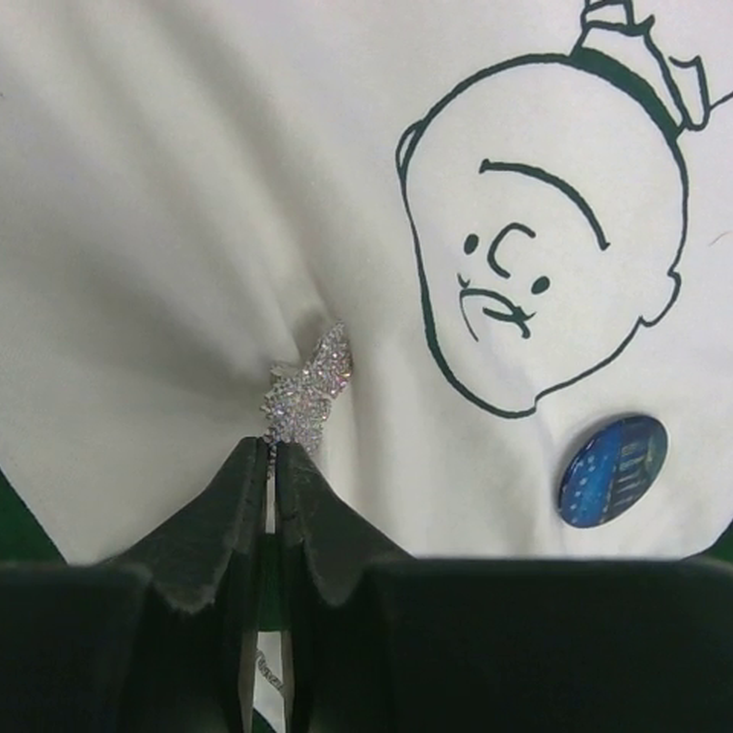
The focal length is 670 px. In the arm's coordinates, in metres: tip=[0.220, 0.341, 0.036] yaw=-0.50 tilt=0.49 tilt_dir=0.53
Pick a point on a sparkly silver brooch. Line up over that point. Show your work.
Sparkly silver brooch: pixel (307, 385)
Spot straight below the gripper: (248, 403)
Gap right in the picture ≈ 0.014 m
Gap up in the picture ≈ 0.006 m
Picture right, in the arm's axes = (cos(yaw), sin(yaw)) = (cos(-0.50), sin(-0.50)) = (0.878, -0.479)
Picture up, in the arm's axes = (-sin(yaw), cos(yaw)) = (0.479, 0.878)
Move = gap right × picture right + gap up × picture up = 0.014 × (0.878, -0.479) + 0.006 × (0.479, 0.878) = (0.015, -0.001) m
Goal = tip + move = (0.220, 0.341) + (0.015, -0.001) = (0.235, 0.340) m
Distance to move = √(0.015² + (-0.001)²) = 0.015 m
Already lined up (within 0.02 m)? 0.015 < 0.02, so yes
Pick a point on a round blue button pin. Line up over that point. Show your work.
Round blue button pin: pixel (613, 471)
Spot straight below the gripper: (248, 403)
Gap right in the picture ≈ 0.120 m
Gap up in the picture ≈ -0.042 m
Picture right, in the arm's axes = (cos(yaw), sin(yaw)) = (cos(-0.50), sin(-0.50)) = (0.878, -0.479)
Picture up, in the arm's axes = (-sin(yaw), cos(yaw)) = (0.479, 0.878)
Move = gap right × picture right + gap up × picture up = 0.120 × (0.878, -0.479) + (-0.042) × (0.479, 0.878) = (0.085, -0.094) m
Goal = tip + move = (0.220, 0.341) + (0.085, -0.094) = (0.305, 0.247) m
Distance to move = √(0.085² + (-0.094)²) = 0.127 m
Already lined up (within 0.02 m)? 0.127 ≥ 0.02, so no
